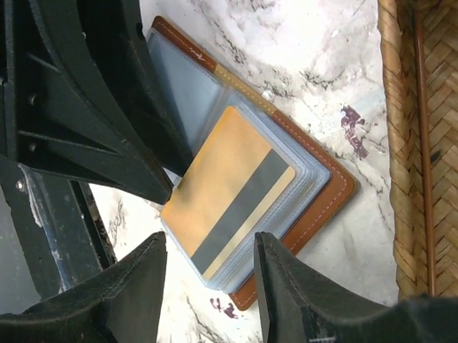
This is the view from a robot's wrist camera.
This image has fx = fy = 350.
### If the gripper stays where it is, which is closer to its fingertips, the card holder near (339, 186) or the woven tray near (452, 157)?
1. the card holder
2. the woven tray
1.

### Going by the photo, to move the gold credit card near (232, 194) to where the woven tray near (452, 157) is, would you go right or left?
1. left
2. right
2.

